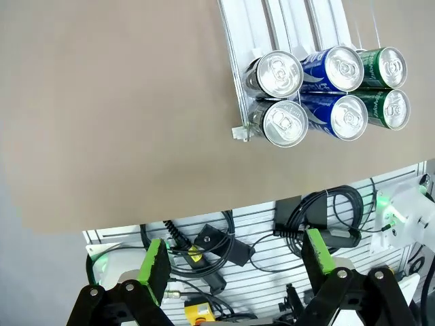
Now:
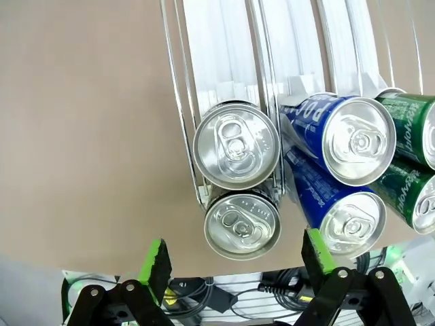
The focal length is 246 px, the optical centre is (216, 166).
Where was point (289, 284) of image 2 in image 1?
[299, 229]
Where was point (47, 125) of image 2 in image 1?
[103, 89]
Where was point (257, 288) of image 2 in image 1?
[273, 234]
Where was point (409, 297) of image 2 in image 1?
[403, 237]
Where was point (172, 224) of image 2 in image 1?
[213, 161]
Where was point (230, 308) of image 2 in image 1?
[249, 259]
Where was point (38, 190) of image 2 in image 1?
[87, 149]
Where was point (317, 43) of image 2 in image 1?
[308, 26]
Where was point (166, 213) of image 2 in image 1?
[208, 152]
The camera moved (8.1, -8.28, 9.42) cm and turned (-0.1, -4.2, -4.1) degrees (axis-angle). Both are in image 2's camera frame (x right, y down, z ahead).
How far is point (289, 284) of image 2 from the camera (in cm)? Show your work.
Match in image 1: (299, 229)
Lens distortion: too large to triangulate
Depth ≈ 49.1 cm
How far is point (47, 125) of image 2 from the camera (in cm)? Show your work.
Match in image 1: (103, 89)
Lens distortion: too large to triangulate
Depth ≈ 27.5 cm
